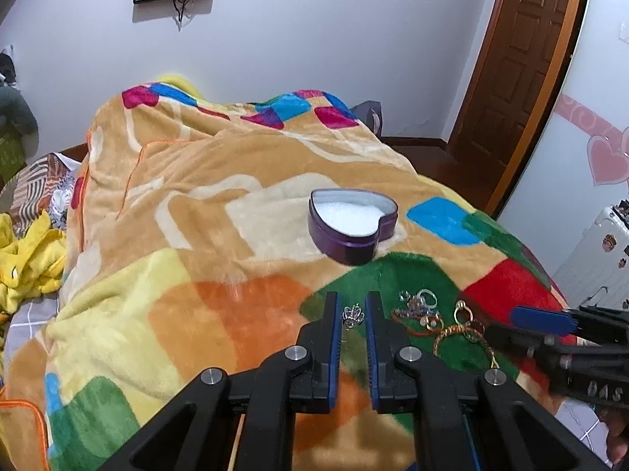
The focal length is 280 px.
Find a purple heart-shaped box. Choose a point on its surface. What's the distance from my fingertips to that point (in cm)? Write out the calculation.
Where the fingertips would meet: pixel (354, 303), depth ≈ 13.1 cm
Purple heart-shaped box: pixel (354, 250), depth ≈ 25.8 cm
Forward = object depth - fingertip depth = 25.8 - 13.1 = 12.7 cm
Right of the fingertips ≈ 0.0 cm
Down from the fingertips ≈ -1.6 cm
Straight-line distance = √(forward² + right² + down²) = √(12.7² + 0.0² + (-1.6)²) = 12.8 cm
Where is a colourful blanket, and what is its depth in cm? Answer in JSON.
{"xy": [196, 267], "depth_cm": 19.4}
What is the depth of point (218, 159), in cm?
33.6
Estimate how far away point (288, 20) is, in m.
1.090
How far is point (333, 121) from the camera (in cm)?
75.0
